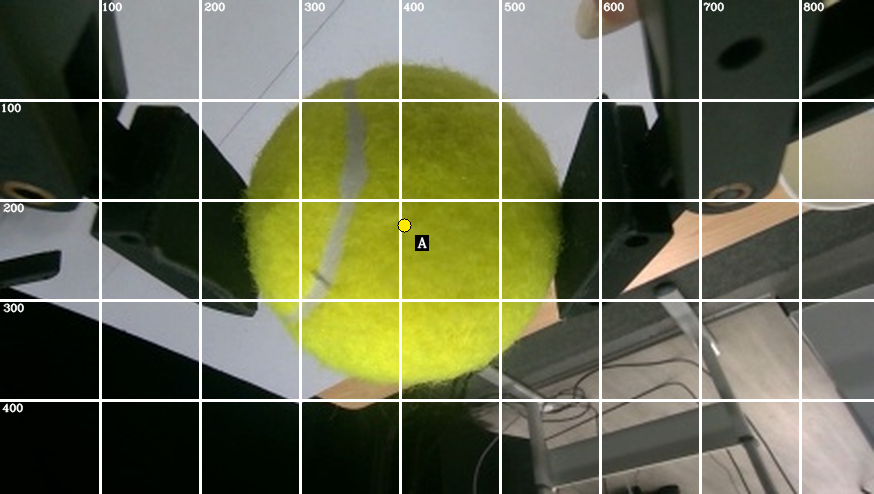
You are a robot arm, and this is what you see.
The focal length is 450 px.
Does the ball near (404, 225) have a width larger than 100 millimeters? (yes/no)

No.

